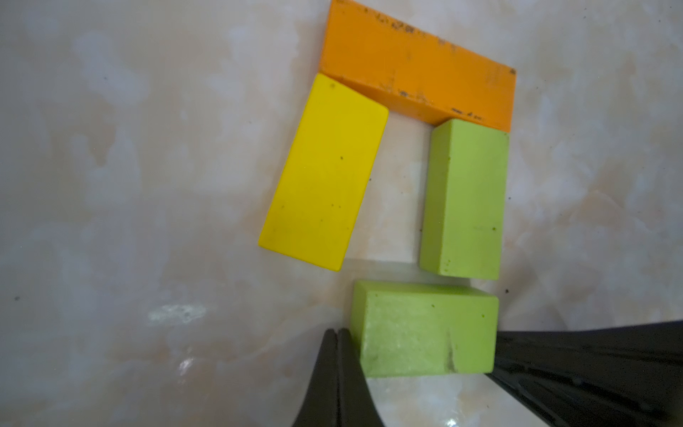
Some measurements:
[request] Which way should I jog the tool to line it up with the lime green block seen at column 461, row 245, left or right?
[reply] right
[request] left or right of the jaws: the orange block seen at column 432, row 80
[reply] right
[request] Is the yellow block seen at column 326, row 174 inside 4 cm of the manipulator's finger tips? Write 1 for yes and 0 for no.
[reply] 0
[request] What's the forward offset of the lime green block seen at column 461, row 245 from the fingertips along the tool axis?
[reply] 17 mm
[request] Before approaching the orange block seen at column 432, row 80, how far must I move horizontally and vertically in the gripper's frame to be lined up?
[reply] 38 mm to the right / 87 mm up
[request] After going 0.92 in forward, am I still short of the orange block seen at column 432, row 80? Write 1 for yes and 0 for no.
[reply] 1
